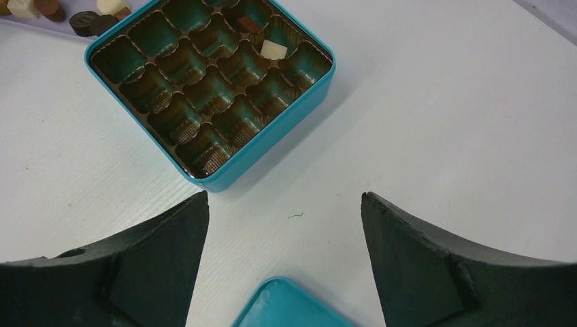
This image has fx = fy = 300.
Only counting the approach direction, the teal box near [215, 98] is forward of the fingertip plane by 18.0 cm.
For the fingers to line up with the teal box near [215, 98], the hand should shift 7.8 cm left.
The distance between the lens and the lilac tray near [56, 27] is 34.4 cm.
Aligning the TCP with the chocolate near [101, 24] requires a shift to the left.
Looking down the gripper's axis, the fingertips are behind the chocolate near [101, 24] by 24.4 cm.
